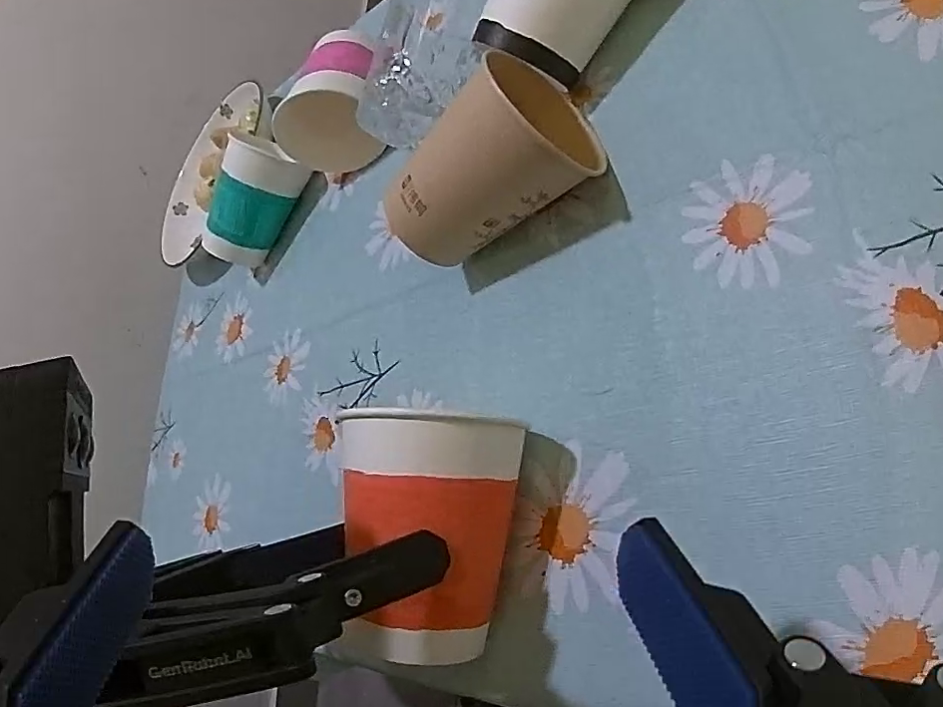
Tell me if the orange-sleeved cup located at x=418, y=469 is up or down from the brown paper cup located at x=513, y=145 in this photo.
down
is the brown paper cup located at x=513, y=145 more than 4 cm across
yes
